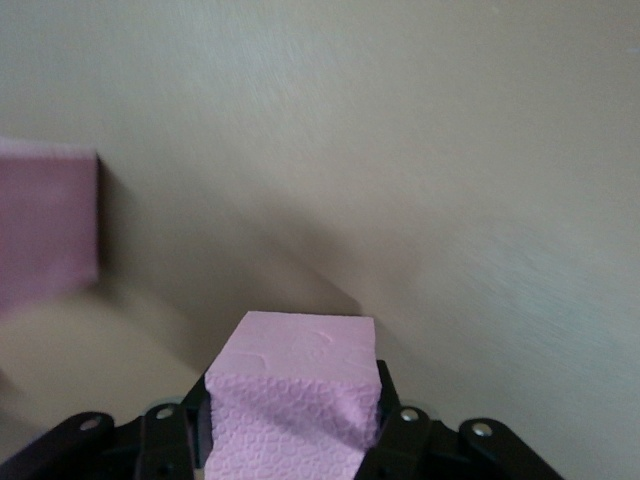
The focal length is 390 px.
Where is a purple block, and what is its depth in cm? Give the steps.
Pixel: (294, 385)
Edges: (211, 396), (378, 396)
Size in the image = 378 - 211 = 167 px
Real size ≈ 5.5 cm
Distance = focal length * real size / size in the image = 390 * 5.5 / 167 = 12.8 cm
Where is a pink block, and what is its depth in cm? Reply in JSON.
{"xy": [47, 179], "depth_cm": 15.6}
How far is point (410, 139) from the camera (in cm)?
17.4
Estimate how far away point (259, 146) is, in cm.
18.0
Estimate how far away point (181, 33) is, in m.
0.172
